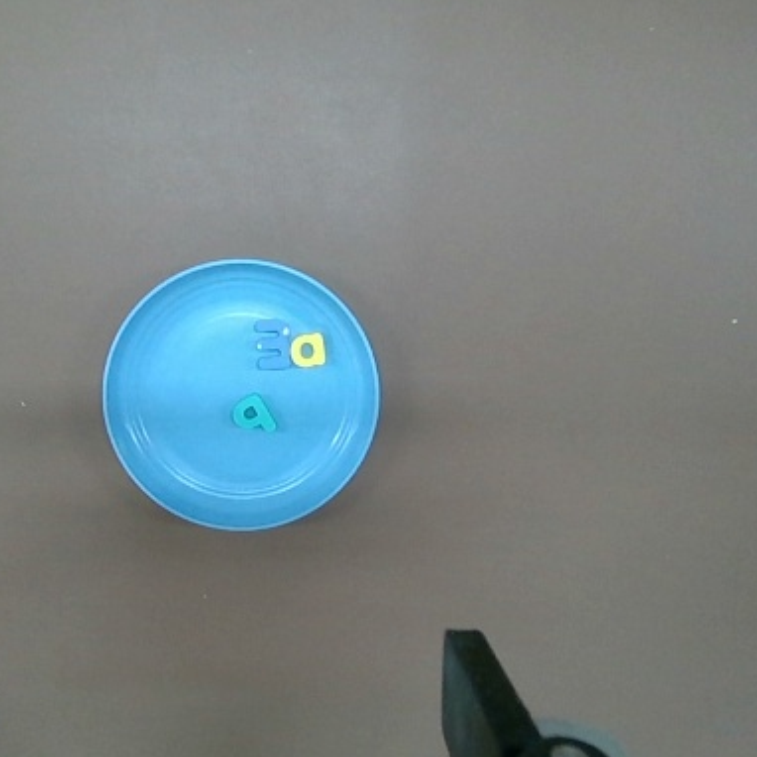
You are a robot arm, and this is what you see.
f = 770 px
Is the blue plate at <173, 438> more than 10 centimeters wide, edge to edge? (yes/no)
Yes
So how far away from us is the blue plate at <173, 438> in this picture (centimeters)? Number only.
57.1
